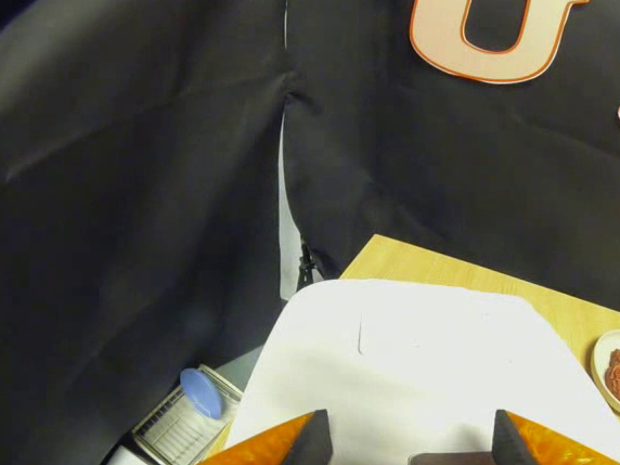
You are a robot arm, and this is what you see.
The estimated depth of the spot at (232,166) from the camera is 76 centimeters.
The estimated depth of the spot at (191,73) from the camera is 57 centimeters.
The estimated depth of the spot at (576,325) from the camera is 47 centimeters.
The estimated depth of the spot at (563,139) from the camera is 49 centimeters.
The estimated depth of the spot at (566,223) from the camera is 56 centimeters.
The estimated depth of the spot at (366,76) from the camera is 70 centimeters.
